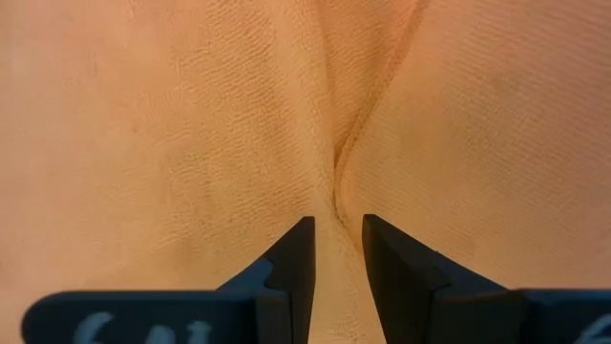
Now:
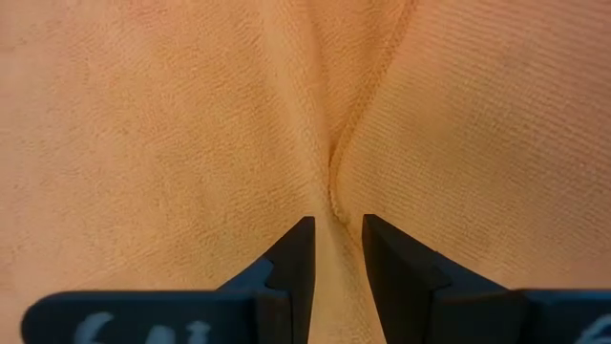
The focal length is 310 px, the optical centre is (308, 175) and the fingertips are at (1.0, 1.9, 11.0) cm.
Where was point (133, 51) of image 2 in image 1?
[144, 51]
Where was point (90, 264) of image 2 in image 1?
[95, 260]
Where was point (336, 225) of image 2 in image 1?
[337, 229]
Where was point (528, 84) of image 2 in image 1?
[518, 106]
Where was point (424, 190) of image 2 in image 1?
[422, 194]
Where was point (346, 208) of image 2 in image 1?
[347, 209]
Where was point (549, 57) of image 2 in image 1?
[540, 83]
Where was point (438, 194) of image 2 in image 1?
[435, 197]
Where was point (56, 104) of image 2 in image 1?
[63, 100]
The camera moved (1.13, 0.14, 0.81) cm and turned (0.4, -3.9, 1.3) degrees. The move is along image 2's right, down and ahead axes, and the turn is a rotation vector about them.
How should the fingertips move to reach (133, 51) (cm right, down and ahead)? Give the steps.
Same point in image 1: (144, 51)
Lens distortion: small
Without the rotation = (144, 51) rotated by (-0.4, 3.9, -1.3) degrees = (168, 61)
Shift in x = 168 - 133 = 35 px
Pixels from centre = 168 - 308 = -140 px
Depth = (focal length × move right - pixels from centre × move ahead) / shift = (310 × 1.13 - (-140) × 0.81) / 35 = (350.3 - (-113.4)) / 35 = 463.7 / 35 = 13.2 cm
Right of the camera = (x - centre x) × depth / focal length = (133 - 308) × 13.2 / 310 = -7.5 cm
Down from the camera = (y - centre y) × depth / focal length = (51 - 175) × 13.2 / 310 = -5.3 cm
From the fingertips = (right, down, depth) - fingertips = (-7.5, -5.3, 13.2) - (1.0, 1.9, 11.0) = (-8.5, -7.2, 2.2) cm
Between the fingers? no
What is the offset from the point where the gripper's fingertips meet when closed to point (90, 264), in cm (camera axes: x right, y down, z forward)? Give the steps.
Same point in image 1: (95, 260)
Lens distortion: small
Without the rotation = (95, 260) rotated by (-0.4, 3.9, -1.3) degrees = (126, 263)
Shift in x = 126 - 90 = 36 px
Pixels from centre = 126 - 308 = -182 px
Depth = (focal length × move right - pixels from centre × move ahead) / shift = (310 × 1.13 - (-182) × 0.81) / 36 = (350.3 - (-147.42)) / 36 = 497.72 / 36 = 13.8 cm
Right of the camera = (x - centre x) × depth / focal length = (90 - 308) × 13.8 / 310 = -9.7 cm
Down from the camera = (y - centre y) × depth / focal length = (264 - 175) × 13.8 / 310 = 4.0 cm
From the fingertips = (right, down, depth) - fingertips = (-9.7, 4.0, 13.8) - (1.0, 1.9, 11.0) = (-10.7, 2.1, 2.8) cm
Between the fingers? no
